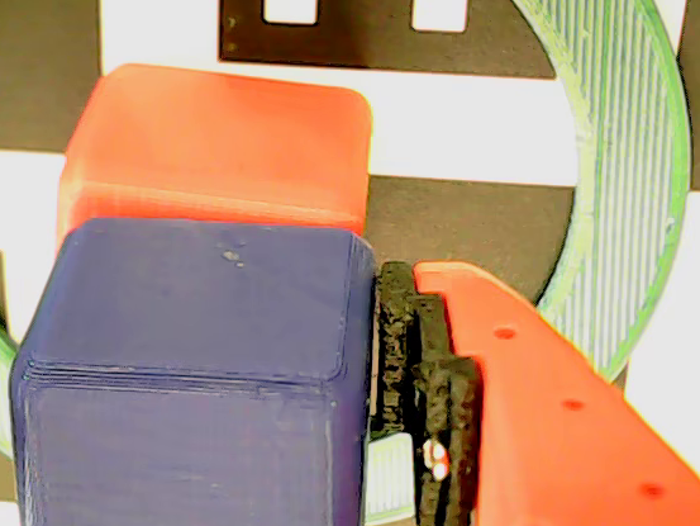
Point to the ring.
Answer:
[629,165]

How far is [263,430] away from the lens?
0.111m

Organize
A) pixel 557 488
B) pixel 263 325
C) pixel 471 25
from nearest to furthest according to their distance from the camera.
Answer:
1. pixel 557 488
2. pixel 263 325
3. pixel 471 25

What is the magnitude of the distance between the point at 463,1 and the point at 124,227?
4.04 inches

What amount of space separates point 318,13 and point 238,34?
2.0 cm

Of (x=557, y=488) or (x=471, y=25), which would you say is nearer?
(x=557, y=488)

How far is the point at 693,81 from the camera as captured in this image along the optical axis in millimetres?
196

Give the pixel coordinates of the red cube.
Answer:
[219,146]

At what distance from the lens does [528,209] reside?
0.212 m

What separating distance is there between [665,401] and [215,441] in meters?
0.158

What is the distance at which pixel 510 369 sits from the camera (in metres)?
0.103

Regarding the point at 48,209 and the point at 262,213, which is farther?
the point at 48,209

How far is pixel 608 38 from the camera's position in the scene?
0.635ft

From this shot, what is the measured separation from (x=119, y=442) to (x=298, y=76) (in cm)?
11.7

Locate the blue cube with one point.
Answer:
(198, 354)

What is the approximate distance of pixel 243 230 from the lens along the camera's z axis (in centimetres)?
13.8

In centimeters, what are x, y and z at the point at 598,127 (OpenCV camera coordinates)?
(6.1, -3.4, 20.2)

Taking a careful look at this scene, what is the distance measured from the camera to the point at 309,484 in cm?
11.3

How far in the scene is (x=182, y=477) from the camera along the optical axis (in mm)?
113

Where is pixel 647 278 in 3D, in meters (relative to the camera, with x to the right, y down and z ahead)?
(0.078, 0.004, 0.214)
